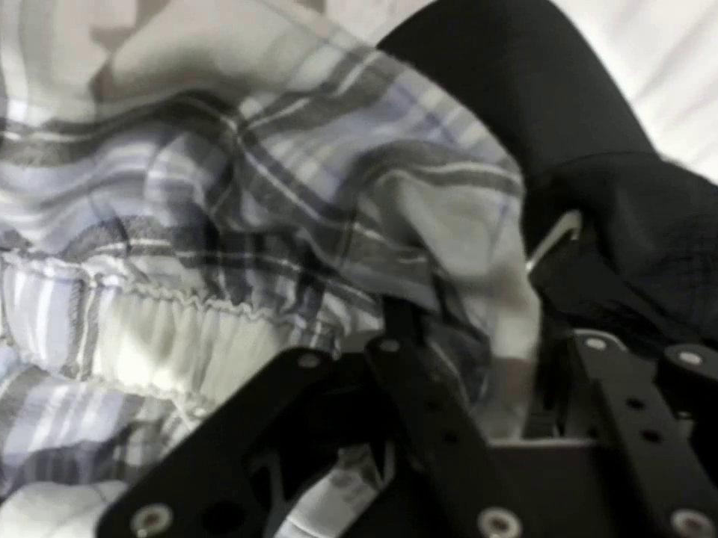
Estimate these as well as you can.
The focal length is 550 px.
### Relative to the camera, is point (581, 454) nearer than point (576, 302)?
Yep.

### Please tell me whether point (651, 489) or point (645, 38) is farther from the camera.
point (645, 38)

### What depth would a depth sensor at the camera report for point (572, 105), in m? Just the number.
0.197

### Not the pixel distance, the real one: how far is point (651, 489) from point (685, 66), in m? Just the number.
0.196

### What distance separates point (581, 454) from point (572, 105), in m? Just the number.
0.142

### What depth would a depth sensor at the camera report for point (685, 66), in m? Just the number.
0.213

